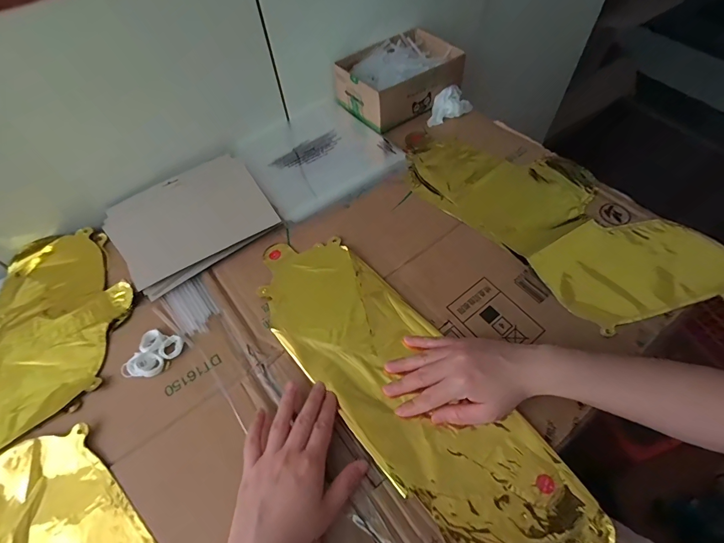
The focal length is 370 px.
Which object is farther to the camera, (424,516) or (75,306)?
(75,306)

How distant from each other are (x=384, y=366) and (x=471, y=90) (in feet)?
3.160

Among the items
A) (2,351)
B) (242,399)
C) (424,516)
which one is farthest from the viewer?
(2,351)

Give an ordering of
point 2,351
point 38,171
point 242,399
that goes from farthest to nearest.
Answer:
point 38,171 > point 2,351 > point 242,399

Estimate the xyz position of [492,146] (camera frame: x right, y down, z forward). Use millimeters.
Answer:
(205, -197, 575)

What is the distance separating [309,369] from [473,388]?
0.168 metres

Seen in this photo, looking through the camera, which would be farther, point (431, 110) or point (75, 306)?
point (431, 110)

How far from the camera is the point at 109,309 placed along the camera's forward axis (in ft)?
1.468

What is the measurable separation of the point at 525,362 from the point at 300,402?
0.226 metres

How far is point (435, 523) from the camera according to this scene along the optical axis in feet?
1.061

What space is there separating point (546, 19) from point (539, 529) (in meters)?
0.961

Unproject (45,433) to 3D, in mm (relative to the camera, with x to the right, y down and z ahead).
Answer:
(-320, 164, 369)

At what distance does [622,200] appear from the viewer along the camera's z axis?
1.660ft

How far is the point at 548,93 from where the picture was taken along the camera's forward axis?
0.972 metres

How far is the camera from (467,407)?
0.347 m

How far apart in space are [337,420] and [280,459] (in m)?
0.069

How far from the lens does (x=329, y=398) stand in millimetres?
371

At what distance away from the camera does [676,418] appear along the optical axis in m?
0.317

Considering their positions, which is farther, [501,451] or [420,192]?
[420,192]

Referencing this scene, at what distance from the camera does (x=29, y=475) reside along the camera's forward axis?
35.2cm

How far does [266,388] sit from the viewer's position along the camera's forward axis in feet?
1.279

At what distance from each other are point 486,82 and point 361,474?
103.8cm

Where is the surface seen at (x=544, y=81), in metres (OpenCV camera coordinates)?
(0.473, -0.493, 0.950)
